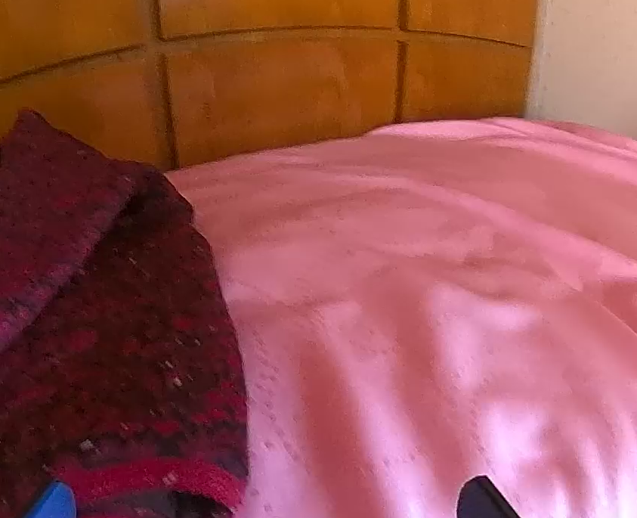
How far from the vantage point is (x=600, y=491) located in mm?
183

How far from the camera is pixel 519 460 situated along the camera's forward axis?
19.6cm

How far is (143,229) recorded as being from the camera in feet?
1.084

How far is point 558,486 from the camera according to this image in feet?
0.606

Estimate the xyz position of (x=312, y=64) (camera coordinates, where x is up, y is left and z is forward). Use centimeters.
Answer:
(29.3, 0.2, 65.7)

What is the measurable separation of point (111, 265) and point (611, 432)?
326mm

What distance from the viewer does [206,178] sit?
0.466 metres

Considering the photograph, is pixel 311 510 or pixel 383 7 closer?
pixel 311 510

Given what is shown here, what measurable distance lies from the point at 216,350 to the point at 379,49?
0.648 metres

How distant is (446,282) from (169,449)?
0.216 meters

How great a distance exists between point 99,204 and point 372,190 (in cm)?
23.6

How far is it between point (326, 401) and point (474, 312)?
0.117 metres

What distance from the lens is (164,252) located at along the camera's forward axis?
294 mm

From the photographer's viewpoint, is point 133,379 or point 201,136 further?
point 201,136

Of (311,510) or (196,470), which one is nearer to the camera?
(196,470)

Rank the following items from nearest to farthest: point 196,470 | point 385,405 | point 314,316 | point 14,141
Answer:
point 196,470, point 385,405, point 314,316, point 14,141

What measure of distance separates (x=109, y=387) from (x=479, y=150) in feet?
1.714

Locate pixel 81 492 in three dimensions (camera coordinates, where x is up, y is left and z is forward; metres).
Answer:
(-0.077, 0.080, 0.128)

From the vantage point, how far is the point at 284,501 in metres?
0.176

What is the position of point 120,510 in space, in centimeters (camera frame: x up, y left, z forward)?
(-8.8, 7.0, 13.7)

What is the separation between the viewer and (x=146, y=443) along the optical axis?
14.3 cm

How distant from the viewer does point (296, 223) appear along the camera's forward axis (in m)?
0.359

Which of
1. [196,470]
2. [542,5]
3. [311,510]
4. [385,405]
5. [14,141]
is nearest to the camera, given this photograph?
[196,470]
